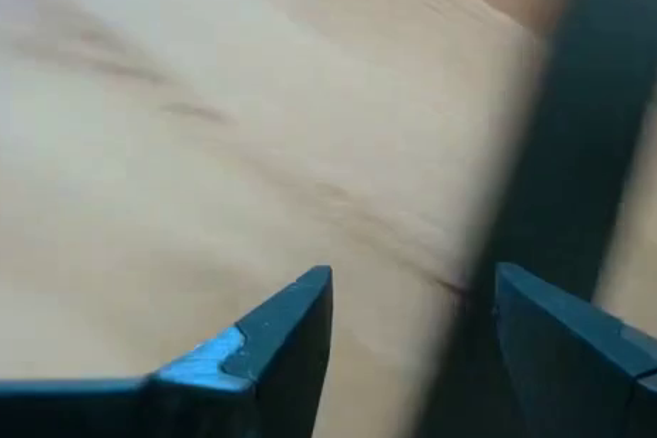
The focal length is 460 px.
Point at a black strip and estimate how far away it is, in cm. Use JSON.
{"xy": [552, 228], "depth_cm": 17.2}
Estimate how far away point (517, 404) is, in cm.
17.0
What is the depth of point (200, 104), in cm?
16.9
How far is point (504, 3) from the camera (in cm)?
17.4
